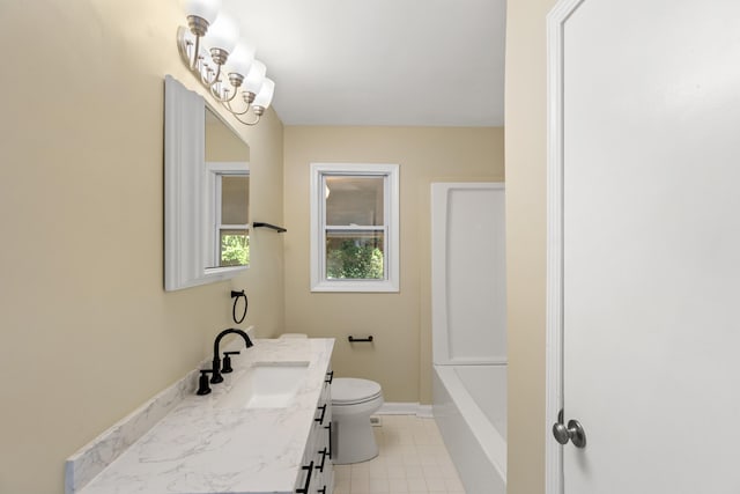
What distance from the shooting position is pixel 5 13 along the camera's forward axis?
0.67m

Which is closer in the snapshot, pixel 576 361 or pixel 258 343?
pixel 576 361

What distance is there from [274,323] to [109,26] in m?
2.12

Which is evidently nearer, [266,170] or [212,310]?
[212,310]

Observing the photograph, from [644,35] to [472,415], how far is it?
203 cm

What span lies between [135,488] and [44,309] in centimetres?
44

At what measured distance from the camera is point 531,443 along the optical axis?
3.82ft

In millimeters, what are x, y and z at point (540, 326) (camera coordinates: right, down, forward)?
(500, 234, 1104)

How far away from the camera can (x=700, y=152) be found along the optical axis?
1.96ft

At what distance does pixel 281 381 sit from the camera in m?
1.70

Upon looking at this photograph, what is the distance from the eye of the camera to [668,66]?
2.16 ft

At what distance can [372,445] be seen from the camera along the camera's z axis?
245cm

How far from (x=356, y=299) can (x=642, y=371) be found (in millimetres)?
2481

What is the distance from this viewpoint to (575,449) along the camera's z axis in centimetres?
92

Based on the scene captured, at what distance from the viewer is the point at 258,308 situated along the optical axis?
235 cm

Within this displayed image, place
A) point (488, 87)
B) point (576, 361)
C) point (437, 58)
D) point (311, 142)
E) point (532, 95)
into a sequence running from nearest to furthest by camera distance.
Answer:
point (576, 361), point (532, 95), point (437, 58), point (488, 87), point (311, 142)

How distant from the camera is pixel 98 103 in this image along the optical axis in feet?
3.00

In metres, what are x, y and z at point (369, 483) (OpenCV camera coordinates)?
(0.00, 1.37, 2.19)

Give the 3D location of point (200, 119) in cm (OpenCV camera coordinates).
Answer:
(-65, -49, 144)

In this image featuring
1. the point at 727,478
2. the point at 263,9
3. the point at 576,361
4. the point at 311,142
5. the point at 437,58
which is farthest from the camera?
the point at 311,142

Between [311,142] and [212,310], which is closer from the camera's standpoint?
[212,310]

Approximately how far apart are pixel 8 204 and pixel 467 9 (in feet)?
5.66

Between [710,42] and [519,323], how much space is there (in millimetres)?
893
